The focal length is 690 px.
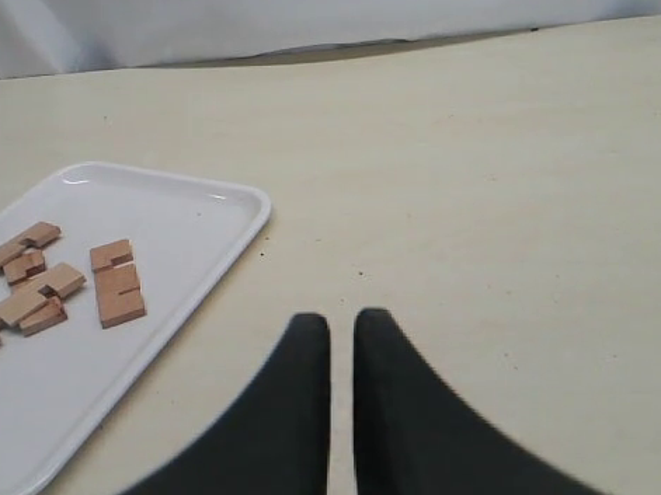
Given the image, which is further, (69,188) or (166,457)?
(69,188)

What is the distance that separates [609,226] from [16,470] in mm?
348

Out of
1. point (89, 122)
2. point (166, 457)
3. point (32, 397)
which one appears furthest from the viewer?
point (89, 122)

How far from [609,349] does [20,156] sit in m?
0.475

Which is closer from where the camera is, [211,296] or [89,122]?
[211,296]

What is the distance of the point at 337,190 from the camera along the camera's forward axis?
0.486 m

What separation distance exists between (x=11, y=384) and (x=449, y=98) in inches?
15.39

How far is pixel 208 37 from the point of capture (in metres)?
0.662

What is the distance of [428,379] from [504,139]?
450 millimetres

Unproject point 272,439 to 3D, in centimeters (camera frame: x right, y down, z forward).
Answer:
(-0.6, 2.1, 7.7)

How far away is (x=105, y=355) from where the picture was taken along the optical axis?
381 mm

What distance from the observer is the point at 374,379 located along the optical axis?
0.092 m

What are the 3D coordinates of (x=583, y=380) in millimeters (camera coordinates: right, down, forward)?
(119, 62, 336)

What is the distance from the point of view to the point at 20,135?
607 millimetres

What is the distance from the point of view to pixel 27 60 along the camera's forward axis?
0.685 meters

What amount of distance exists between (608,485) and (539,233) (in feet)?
0.553

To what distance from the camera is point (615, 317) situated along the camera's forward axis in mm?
365

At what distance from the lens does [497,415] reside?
32.6 centimetres

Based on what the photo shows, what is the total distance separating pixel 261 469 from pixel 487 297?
32.9cm

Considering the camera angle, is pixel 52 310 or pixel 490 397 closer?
pixel 490 397

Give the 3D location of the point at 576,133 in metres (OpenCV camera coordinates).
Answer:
(0.180, -0.084, 0.511)

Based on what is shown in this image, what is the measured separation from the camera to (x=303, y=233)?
451 millimetres

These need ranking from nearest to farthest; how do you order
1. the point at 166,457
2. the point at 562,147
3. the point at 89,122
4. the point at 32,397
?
the point at 166,457
the point at 32,397
the point at 562,147
the point at 89,122
